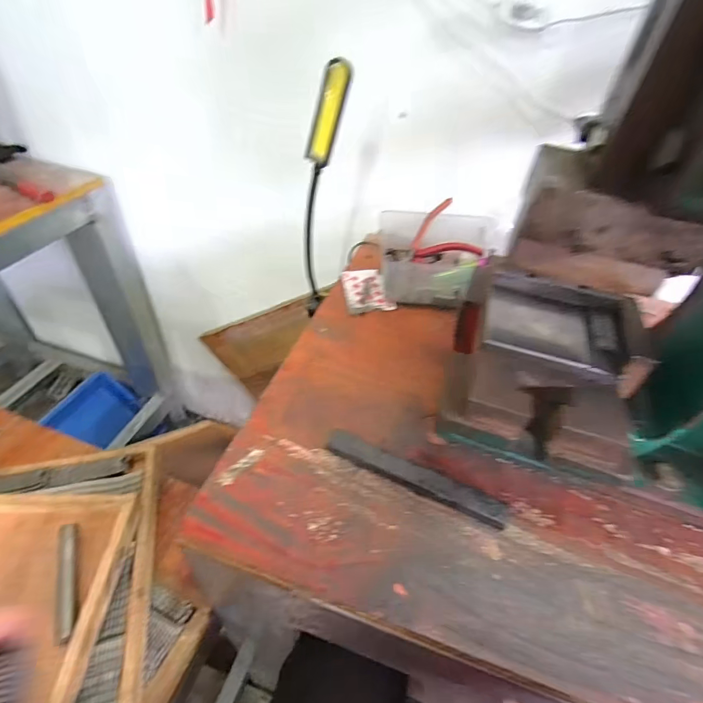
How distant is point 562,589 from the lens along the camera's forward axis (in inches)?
11.33

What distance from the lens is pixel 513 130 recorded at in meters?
0.478

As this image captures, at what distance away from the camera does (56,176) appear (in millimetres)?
711

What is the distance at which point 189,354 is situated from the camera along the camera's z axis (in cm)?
107.0

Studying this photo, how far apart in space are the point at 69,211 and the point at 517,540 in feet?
2.657

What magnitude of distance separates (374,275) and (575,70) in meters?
0.302

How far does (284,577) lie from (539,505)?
0.210m

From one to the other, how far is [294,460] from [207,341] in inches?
26.33

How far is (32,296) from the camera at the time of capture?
1.151m

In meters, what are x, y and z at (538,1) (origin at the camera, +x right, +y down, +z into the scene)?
(0.182, -0.341, 0.396)

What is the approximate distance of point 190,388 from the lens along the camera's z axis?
1.171 metres

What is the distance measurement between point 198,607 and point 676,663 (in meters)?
0.422

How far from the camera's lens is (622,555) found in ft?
1.006

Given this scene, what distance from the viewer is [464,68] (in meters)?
0.471

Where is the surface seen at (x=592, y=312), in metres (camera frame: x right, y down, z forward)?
(0.197, -0.032, 0.332)

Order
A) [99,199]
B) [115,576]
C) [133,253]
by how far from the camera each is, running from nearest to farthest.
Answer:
[115,576]
[99,199]
[133,253]

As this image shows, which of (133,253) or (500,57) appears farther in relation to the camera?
(133,253)

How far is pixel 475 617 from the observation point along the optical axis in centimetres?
27.2

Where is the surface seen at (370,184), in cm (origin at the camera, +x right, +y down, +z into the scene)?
(2.9, -24.8, 60.4)

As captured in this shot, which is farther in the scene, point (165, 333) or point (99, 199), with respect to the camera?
point (165, 333)

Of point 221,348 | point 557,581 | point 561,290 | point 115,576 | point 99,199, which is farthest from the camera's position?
point 221,348

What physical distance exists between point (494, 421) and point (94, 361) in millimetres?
1180
